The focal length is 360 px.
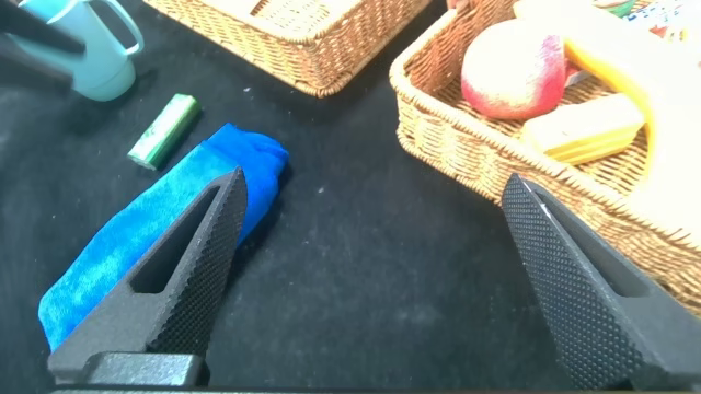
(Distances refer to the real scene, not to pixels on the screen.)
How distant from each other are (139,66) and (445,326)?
45.9 cm

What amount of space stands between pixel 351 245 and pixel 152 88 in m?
0.319

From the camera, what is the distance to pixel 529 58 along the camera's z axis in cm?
23.5

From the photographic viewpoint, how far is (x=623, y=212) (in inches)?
6.84

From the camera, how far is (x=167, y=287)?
7.8 cm

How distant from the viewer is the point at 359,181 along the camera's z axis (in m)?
0.292

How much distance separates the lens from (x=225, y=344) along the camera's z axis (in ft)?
0.812

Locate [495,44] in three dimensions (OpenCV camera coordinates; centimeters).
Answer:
(10.4, -11.0, 24.9)

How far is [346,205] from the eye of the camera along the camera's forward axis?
0.283 meters

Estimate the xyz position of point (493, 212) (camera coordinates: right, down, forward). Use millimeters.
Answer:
(104, 9, 255)

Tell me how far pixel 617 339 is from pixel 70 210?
419 millimetres

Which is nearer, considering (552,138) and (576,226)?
(576,226)

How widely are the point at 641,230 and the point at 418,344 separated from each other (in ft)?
0.443

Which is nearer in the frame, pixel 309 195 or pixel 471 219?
pixel 471 219

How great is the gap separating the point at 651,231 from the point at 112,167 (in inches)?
16.99

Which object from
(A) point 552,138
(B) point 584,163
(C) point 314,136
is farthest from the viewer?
(C) point 314,136

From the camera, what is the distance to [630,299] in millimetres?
77

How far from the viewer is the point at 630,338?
0.070 metres

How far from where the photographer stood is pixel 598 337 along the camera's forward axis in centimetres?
7.9

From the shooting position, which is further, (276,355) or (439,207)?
(439,207)

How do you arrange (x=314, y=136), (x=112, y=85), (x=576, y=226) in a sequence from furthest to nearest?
(x=112, y=85) > (x=314, y=136) > (x=576, y=226)

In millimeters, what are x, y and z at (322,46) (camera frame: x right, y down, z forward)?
(-22, -133, 305)

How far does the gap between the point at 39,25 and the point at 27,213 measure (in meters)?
0.204
